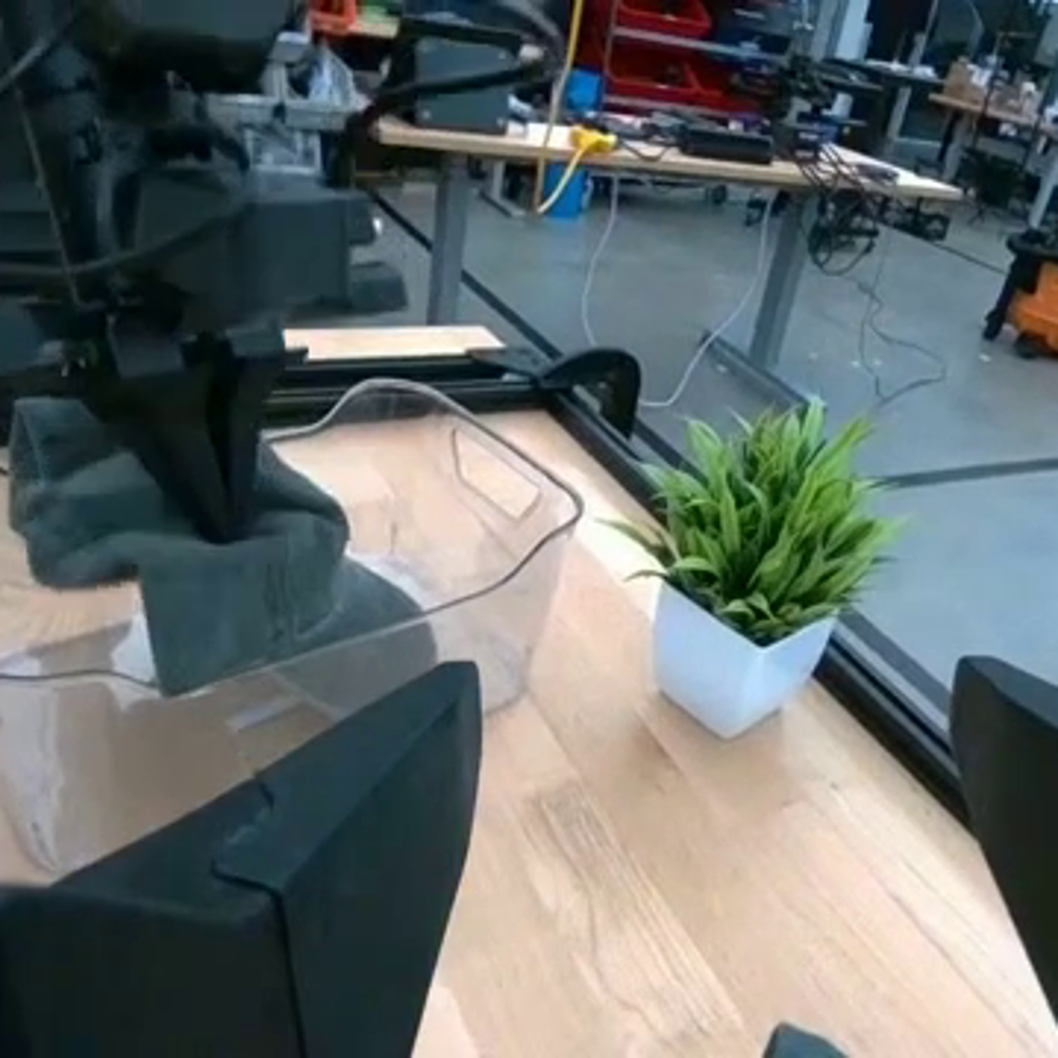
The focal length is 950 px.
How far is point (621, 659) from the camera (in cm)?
52.2
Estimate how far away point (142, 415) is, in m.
0.326
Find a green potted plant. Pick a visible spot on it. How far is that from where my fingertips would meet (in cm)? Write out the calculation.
Where the fingertips would meet: at (711, 694), depth ≈ 10.9 cm
Green potted plant: at (768, 542), depth ≈ 42.5 cm
Ahead = object depth − fingertip depth = 42.5 − 10.9 = 31.6 cm
Right of the fingertips ≈ 5.6 cm
Down from the fingertips ≈ -1.4 cm
Distance = √(ahead² + right² + down²) = √(31.6² + 5.6² + (-1.4)²) = 32.1 cm
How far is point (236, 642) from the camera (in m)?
0.366
